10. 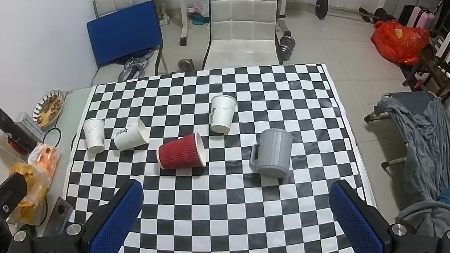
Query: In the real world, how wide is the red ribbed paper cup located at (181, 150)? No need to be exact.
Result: Approx. 75 millimetres.
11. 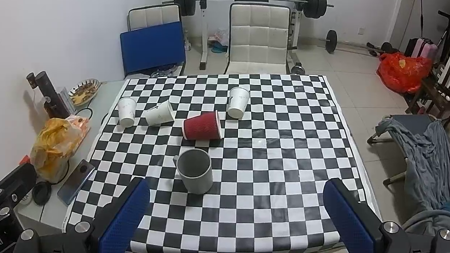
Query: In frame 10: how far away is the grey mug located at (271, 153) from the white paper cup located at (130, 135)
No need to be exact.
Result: Approx. 367 millimetres.
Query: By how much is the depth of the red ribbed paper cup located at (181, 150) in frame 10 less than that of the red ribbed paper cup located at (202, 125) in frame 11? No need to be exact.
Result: 130 millimetres.
